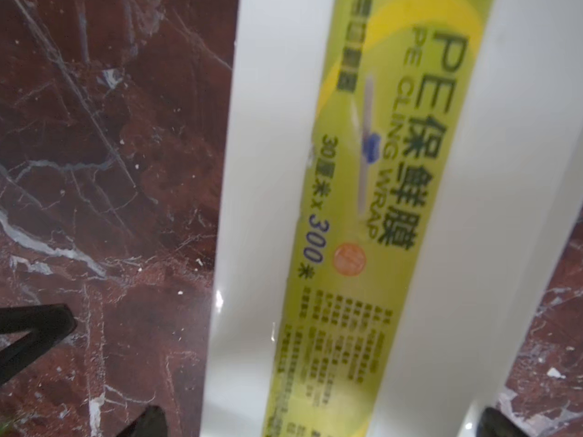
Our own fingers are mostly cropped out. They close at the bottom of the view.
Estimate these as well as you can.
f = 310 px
**how far forward along the gripper's pointing direction is the yellow-green label relative to the finger tips
Use millimetres.**
17

**Sideways distance, fingertips to the yellow-green label? Use millimetres. Count right as positive.**
+19

